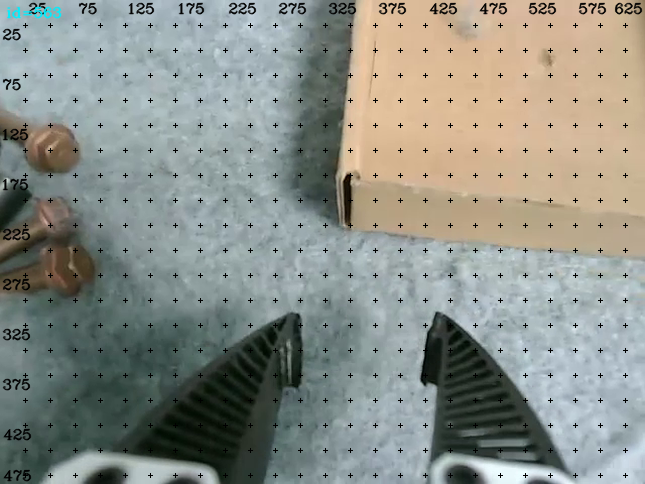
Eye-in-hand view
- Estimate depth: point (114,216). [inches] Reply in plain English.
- Somewhere near 6.8 inches.
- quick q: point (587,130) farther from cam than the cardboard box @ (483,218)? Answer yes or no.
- Yes
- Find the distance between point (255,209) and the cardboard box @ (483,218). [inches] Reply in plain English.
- It comes to 3.3 inches.
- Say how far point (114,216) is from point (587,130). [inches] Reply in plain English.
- It's about 7.5 inches.
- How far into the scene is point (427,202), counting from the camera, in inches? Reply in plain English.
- About 5.5 inches.
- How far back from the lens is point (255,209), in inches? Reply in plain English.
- I'd say 6.9 inches.
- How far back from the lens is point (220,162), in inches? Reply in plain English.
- It's about 7.2 inches away.
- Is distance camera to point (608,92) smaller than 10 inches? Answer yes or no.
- Yes
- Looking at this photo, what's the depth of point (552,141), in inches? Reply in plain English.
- I'd say 7.2 inches.
